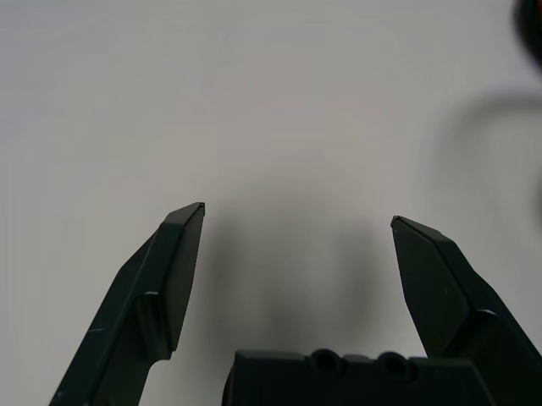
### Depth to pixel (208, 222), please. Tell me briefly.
Somewhere near 0.206m.

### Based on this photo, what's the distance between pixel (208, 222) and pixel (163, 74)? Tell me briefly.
roughly 0.115m

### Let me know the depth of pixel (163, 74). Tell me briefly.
0.237m or so.

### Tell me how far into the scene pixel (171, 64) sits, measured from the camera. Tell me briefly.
Looks like 0.239m.

